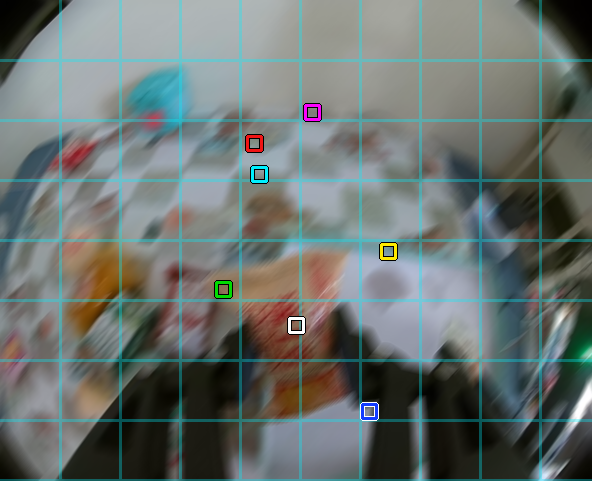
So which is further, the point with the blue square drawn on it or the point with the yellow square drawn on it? The point with the yellow square drawn on it
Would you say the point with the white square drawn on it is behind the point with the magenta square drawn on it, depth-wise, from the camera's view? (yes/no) No
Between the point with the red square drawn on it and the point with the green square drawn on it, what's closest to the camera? The point with the green square drawn on it
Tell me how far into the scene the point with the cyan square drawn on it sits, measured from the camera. ~262mm
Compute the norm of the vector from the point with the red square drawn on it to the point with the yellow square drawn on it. ~224mm
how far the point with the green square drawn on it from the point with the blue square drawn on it ~184mm
